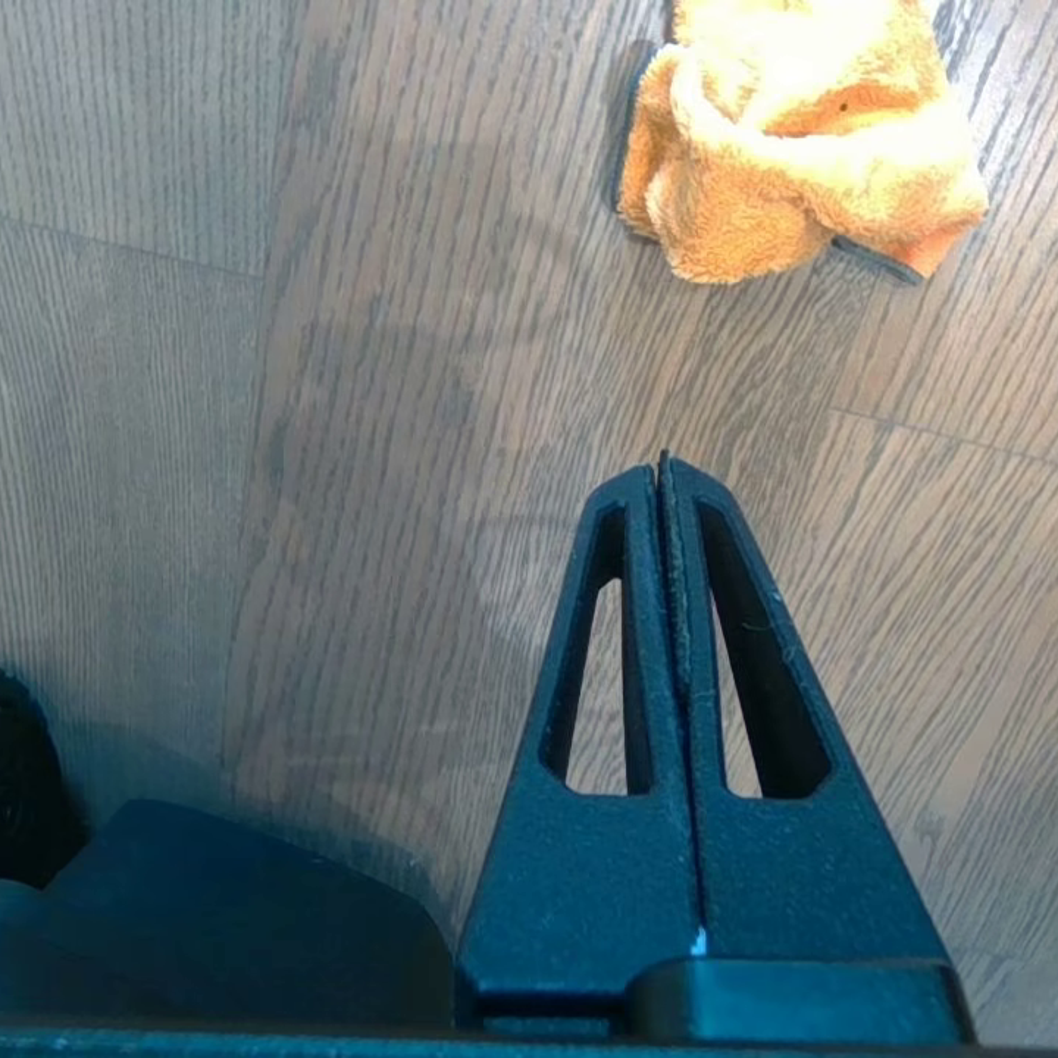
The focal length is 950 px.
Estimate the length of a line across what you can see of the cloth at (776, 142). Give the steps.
Real size: about 13.5 cm
Opposite edges: (626, 142), (976, 142)
Apparent size = 976 - 626 = 350 px
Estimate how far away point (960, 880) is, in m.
0.553
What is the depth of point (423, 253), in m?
0.395
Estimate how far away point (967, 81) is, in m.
0.366
